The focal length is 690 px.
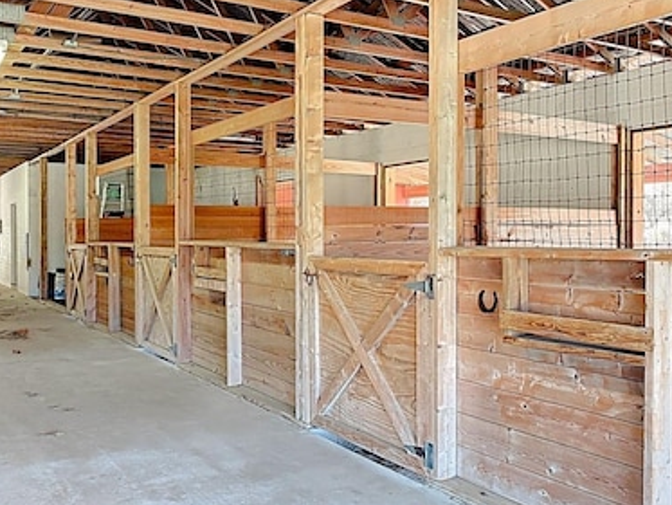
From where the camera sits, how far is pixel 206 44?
210 inches

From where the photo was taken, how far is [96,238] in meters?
9.17

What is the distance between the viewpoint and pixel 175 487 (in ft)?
10.8

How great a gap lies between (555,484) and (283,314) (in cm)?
237

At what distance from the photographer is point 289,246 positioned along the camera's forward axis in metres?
4.80

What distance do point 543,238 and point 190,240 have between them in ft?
10.9

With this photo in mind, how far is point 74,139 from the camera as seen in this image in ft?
33.5

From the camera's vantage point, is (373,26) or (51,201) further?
(51,201)

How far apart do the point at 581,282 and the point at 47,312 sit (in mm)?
9018

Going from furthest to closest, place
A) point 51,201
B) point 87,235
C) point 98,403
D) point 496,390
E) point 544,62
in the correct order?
1. point 51,201
2. point 87,235
3. point 544,62
4. point 98,403
5. point 496,390

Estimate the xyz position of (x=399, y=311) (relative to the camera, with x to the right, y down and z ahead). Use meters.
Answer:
(0.32, 0.30, 3.70)

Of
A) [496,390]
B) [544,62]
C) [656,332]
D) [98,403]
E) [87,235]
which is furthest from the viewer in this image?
[87,235]

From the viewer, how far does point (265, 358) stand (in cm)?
520

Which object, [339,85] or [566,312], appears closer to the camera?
[566,312]

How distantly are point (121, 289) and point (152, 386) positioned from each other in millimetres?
3206

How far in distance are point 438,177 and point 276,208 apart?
4.28 metres

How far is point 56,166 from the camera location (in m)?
11.7

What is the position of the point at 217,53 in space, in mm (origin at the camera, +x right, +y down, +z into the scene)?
(-1004, -1675, 5653)

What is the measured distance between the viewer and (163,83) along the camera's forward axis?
22.4ft

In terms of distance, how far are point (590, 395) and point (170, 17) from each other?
140 inches

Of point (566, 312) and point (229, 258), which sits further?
point (229, 258)

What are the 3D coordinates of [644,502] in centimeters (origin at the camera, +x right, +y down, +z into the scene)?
(107, 87, 260)

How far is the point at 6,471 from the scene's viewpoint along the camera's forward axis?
11.3ft
